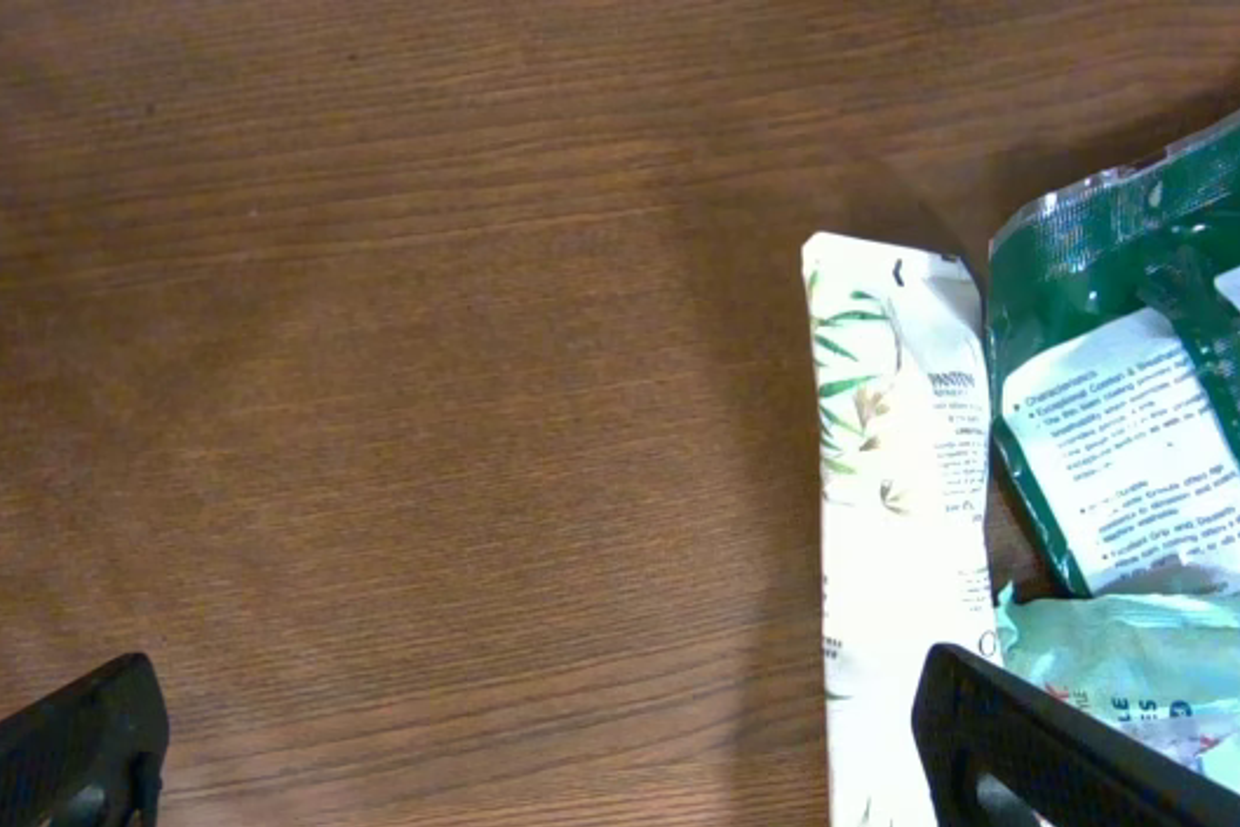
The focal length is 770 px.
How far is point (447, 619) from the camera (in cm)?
23.6
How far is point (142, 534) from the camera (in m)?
0.238
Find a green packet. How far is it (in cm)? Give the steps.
Pixel: (1140, 304)
Edges: (1140, 167), (1140, 590)
Size in the image = 590 - 167 = 423 px
Real size ~ 12.3 cm
Distance = focal length * real size / size in the image = 770 * 12.3 / 423 = 22.4 cm
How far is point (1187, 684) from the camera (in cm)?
19.6
